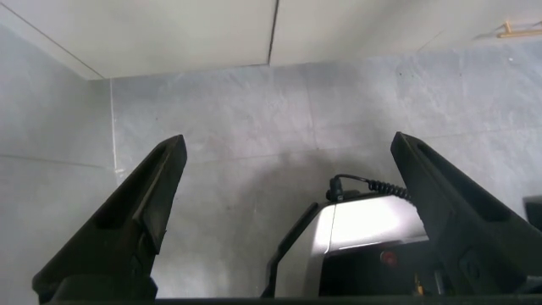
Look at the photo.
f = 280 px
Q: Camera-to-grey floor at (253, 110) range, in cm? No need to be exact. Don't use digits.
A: eighty centimetres
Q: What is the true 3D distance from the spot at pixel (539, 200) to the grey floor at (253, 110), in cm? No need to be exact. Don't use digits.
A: ninety centimetres
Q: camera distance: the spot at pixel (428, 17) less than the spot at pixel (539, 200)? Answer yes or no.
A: yes
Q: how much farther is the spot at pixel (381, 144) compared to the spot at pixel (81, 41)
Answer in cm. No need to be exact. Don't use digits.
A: thirty-two centimetres
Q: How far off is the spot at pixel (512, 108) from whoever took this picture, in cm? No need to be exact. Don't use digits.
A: eighty-seven centimetres
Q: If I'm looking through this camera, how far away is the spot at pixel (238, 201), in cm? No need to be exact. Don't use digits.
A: seventy-seven centimetres
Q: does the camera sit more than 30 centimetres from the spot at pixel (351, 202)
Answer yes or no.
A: yes
